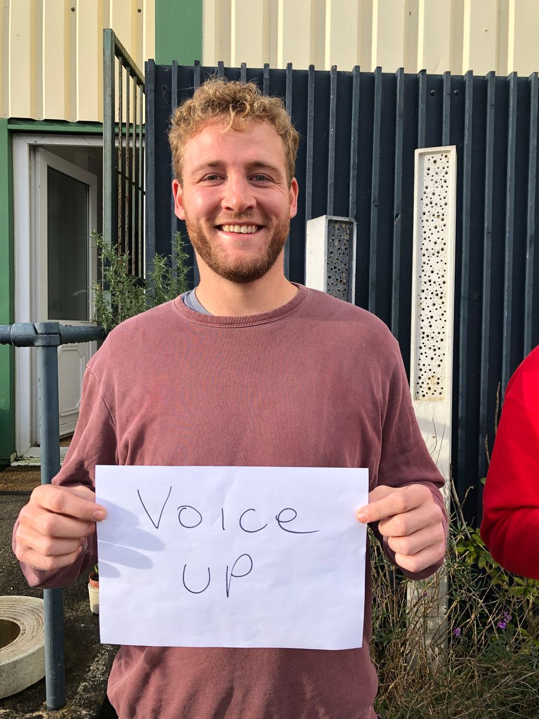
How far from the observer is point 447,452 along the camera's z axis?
114 inches

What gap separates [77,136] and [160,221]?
239 centimetres

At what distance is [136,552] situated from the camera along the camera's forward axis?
3.40 feet

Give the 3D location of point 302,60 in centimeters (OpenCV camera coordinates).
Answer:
(29, -260, 463)

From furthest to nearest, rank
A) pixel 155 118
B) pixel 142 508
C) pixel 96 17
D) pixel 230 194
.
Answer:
pixel 96 17, pixel 155 118, pixel 230 194, pixel 142 508

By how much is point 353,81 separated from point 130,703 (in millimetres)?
3721

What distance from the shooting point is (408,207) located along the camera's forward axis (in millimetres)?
3703

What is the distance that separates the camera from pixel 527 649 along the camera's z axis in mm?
2490

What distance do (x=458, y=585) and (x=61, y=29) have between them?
220 inches

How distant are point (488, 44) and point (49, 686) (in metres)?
5.51

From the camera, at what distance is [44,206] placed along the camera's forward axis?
17.5 feet

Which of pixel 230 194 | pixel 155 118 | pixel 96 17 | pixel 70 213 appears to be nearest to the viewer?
pixel 230 194

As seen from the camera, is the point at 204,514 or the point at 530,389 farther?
the point at 530,389

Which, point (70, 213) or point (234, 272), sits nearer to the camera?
point (234, 272)

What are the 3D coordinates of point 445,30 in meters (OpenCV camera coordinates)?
(1.52, -2.85, 4.61)

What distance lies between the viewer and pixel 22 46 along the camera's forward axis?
4.93 m

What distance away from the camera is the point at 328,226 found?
2.71m

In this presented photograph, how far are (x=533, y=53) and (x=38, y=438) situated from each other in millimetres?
5848

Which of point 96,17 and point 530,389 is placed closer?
point 530,389

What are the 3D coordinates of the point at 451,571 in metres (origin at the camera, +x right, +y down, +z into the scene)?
(0.88, 1.02, 2.57)

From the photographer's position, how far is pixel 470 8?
15.1 feet

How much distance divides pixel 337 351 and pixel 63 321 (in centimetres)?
515

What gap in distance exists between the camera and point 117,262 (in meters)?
3.27
